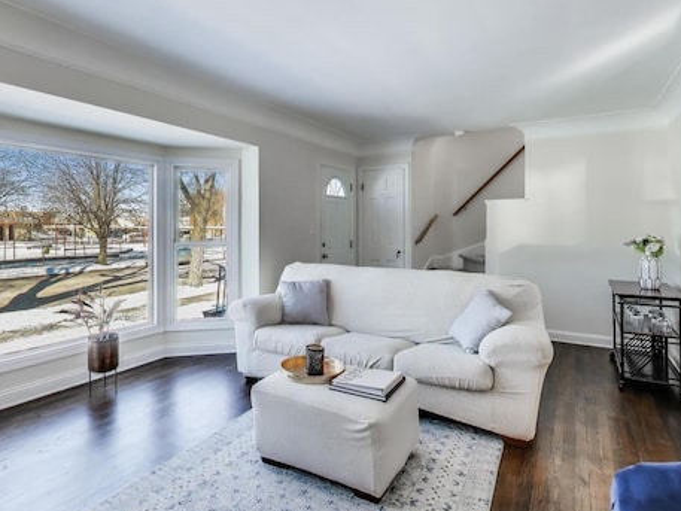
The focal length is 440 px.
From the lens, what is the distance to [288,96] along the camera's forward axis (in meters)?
3.99

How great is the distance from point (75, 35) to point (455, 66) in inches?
102

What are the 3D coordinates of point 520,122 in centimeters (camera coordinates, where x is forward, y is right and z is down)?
(523, 194, -146)

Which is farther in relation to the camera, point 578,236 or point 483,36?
point 578,236

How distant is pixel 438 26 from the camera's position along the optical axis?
2732 millimetres

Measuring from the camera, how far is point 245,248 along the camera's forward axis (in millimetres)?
4418

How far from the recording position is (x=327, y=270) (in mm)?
3955

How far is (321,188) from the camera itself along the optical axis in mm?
5347

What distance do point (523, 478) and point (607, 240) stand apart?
353cm

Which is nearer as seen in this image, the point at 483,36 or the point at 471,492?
the point at 471,492

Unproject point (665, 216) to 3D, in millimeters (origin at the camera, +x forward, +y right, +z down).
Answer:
(4798, 3133, -370)

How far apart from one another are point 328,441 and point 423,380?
964mm

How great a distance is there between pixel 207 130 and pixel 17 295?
2002mm

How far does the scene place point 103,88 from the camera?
2.82 meters

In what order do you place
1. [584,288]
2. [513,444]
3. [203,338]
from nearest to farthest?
[513,444], [203,338], [584,288]

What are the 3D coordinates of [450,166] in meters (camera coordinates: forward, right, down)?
(7.07, 1.63, -1.35)

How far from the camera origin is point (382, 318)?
3552 millimetres

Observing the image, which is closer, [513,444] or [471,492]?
[471,492]

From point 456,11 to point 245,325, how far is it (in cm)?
257

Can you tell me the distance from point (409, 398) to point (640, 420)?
183 cm

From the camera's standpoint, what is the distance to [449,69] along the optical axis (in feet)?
11.4

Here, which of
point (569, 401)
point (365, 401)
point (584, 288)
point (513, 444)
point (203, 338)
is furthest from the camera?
point (584, 288)

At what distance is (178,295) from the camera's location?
423 cm
